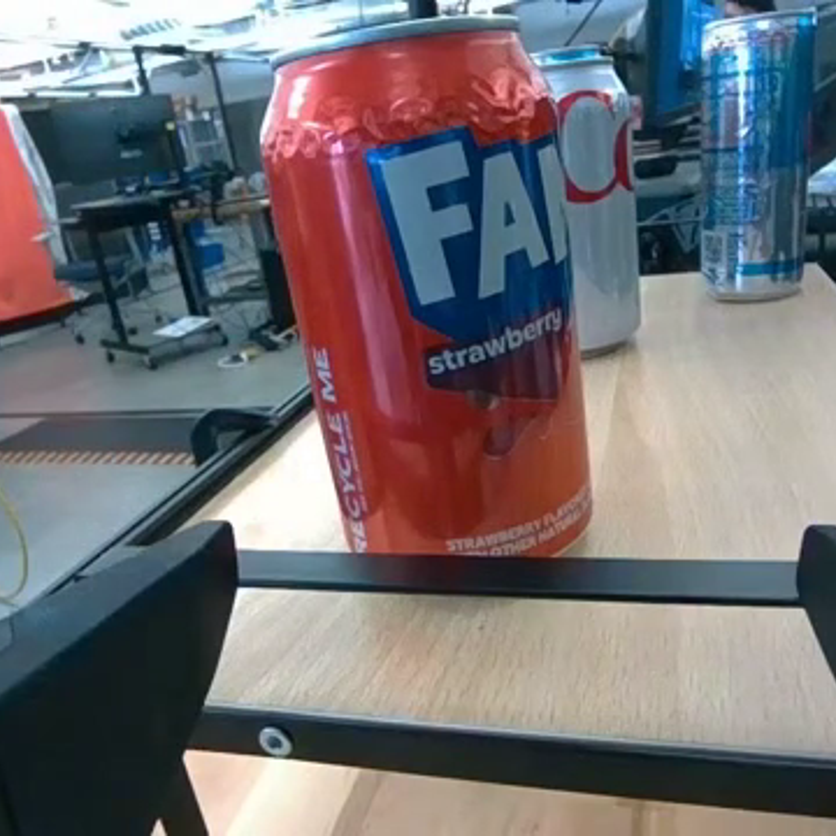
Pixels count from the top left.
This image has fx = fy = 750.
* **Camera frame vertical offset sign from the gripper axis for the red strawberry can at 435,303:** up
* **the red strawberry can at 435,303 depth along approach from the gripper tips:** 79mm
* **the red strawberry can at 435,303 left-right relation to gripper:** left
